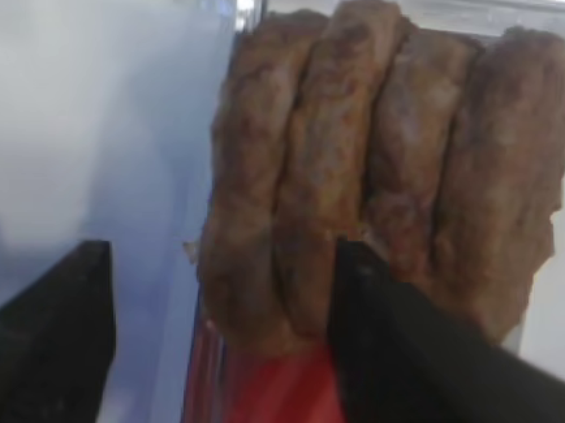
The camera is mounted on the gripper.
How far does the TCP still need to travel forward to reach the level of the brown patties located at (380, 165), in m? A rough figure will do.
0.03 m
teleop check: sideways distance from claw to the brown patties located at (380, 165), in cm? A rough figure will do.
right: 4 cm
